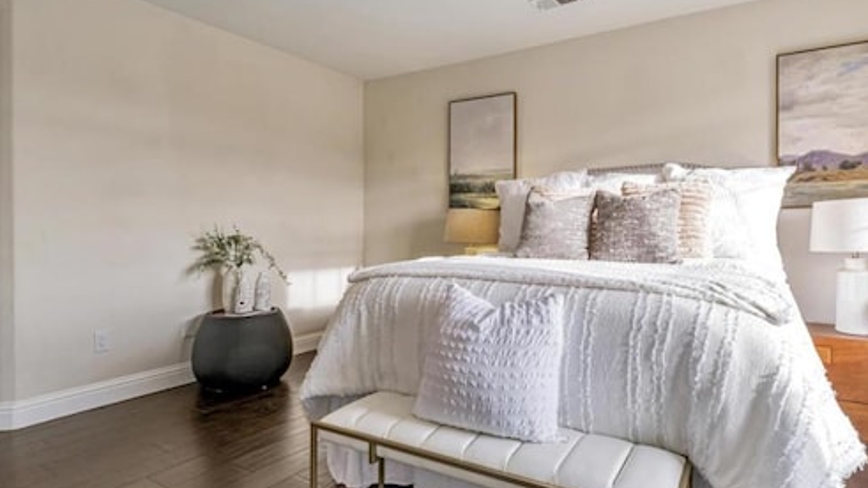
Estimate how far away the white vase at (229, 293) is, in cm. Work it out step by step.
Edges: (230, 268), (229, 313)
Actual size ≈ 30.3 cm
Size in the image = √((230 - 229)² + (313 - 268)²) = 45 px
Focal length ≈ 500 px
Distance = focal length · actual size / size in the image = 500 · 30.3 / 45 = 336.7 cm
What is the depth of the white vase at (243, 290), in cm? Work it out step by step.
Edges: (245, 266), (243, 313)
Actual size ≈ 30.2 cm
Size in the image = √((245 - 243)² + (313 - 266)²) = 47 px
Distance = focal length · actual size / size in the image = 500 · 30.2 / 47 = 321.3 cm
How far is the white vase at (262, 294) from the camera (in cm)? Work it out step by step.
Edges: (262, 271), (262, 311)
Actual size ≈ 26.7 cm
Size in the image = 311 - 271 = 40 px
Distance = focal length · actual size / size in the image = 500 · 26.7 / 40 = 333.8 cm
